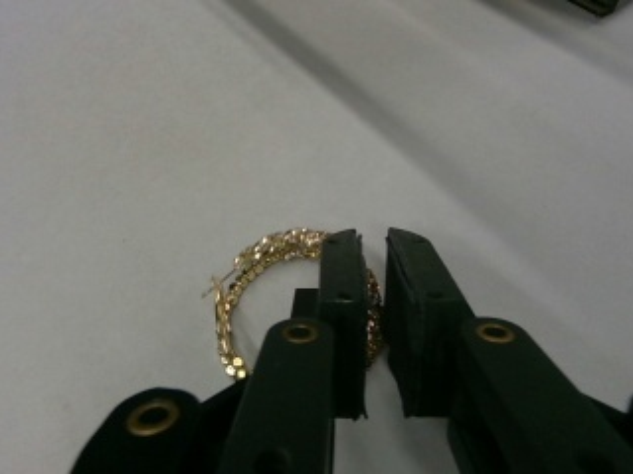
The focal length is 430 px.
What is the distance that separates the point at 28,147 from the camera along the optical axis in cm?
16.7

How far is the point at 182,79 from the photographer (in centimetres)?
17.0

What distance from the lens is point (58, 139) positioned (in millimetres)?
166

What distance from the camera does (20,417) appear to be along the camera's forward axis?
11.7 cm

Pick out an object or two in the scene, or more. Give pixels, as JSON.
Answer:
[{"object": "gold beaded hoop", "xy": [254, 261]}]

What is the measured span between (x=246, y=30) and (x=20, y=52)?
106 mm

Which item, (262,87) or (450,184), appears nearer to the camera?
(450,184)

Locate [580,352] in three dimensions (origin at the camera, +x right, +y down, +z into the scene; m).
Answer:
(0.063, 0.028, 0.099)

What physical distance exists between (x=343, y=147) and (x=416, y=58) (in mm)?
47

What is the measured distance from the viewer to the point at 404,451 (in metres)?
0.10

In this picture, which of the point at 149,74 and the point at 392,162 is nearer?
the point at 392,162

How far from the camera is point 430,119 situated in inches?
5.48

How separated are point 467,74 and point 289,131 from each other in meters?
0.07

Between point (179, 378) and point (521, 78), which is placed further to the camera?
point (521, 78)

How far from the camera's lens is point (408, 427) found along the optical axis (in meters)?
0.10

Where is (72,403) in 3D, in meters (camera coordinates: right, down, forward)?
(-0.064, 0.044, 0.116)

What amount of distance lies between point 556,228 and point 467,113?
4.8 centimetres

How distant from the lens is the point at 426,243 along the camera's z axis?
9.0 cm
